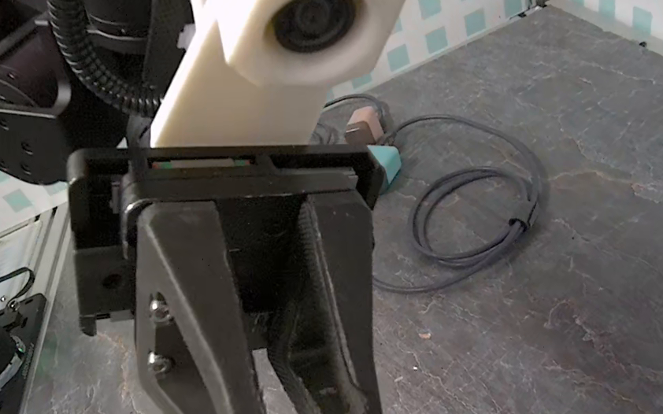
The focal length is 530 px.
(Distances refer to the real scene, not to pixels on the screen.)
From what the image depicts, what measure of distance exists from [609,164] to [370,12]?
0.427 metres

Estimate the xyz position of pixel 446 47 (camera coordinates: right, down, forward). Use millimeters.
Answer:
(165, -218, 813)

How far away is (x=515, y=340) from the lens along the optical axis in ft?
1.245

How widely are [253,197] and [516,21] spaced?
0.662 meters

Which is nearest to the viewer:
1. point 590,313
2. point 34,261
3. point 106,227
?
point 106,227

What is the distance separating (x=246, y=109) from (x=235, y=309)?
0.056 meters

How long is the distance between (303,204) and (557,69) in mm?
534

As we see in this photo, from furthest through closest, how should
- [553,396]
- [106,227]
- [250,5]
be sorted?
[553,396] → [106,227] → [250,5]

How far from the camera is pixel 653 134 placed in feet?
1.595

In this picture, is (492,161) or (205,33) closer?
(205,33)

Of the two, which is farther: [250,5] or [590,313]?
[590,313]

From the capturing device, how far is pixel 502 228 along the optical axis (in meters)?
0.461

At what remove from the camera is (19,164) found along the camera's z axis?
0.749 feet

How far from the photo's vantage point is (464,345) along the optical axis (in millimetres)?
388

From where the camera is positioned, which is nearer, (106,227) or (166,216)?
(166,216)

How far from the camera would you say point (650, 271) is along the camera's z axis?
0.387 meters

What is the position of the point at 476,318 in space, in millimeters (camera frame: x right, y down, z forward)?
(106, 78, 402)

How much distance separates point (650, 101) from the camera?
0.521 metres

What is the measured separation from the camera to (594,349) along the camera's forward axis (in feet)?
1.172

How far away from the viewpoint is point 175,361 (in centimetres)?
15.3

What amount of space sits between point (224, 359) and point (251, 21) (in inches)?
2.77

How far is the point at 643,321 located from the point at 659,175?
0.467ft

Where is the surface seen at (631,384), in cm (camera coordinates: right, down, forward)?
(18.0, 10.1, 33.4)
